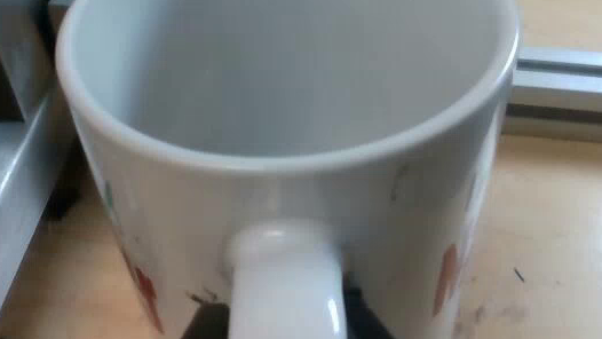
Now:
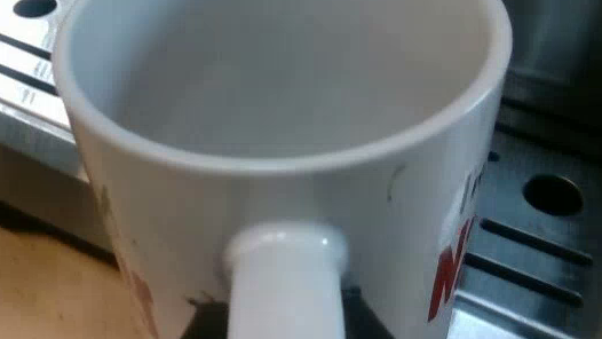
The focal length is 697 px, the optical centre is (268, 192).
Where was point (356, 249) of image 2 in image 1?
moved
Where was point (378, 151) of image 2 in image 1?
moved
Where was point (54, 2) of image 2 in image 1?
out of view
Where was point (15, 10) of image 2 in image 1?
out of view
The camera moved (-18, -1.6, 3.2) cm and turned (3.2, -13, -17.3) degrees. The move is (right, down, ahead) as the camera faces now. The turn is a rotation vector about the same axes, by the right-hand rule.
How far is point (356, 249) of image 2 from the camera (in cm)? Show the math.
Match in image 1: it moved, so can't triangulate
Estimated depth ≈ 11.4 cm
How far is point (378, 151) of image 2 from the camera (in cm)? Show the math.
Match in image 1: it moved, so can't triangulate
Estimated depth ≈ 10.3 cm
